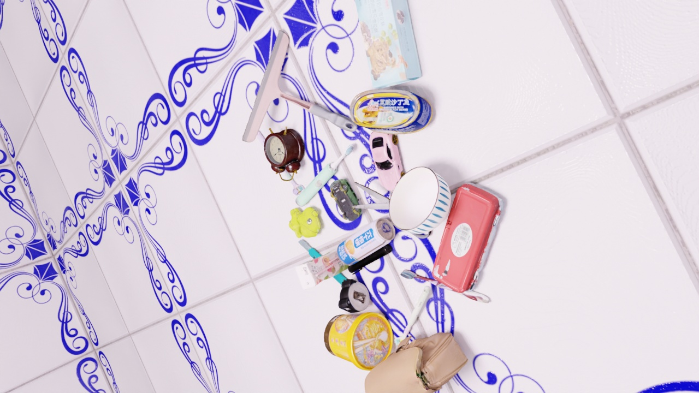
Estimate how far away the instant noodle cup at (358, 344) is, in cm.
108.6
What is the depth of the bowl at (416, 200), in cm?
87.2
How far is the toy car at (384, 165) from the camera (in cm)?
94.9
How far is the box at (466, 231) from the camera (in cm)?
88.2
